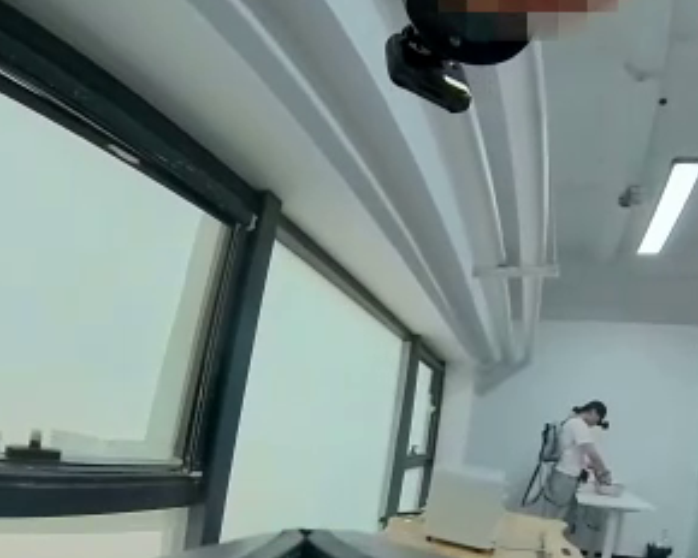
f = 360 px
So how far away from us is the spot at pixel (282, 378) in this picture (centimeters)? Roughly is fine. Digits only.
125
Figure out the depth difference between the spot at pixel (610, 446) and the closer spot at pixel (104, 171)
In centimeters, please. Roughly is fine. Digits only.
239
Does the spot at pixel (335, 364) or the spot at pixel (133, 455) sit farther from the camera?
spot at pixel (335, 364)
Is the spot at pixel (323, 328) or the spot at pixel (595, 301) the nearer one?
spot at pixel (323, 328)
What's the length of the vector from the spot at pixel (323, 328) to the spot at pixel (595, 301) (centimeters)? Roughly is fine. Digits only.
378
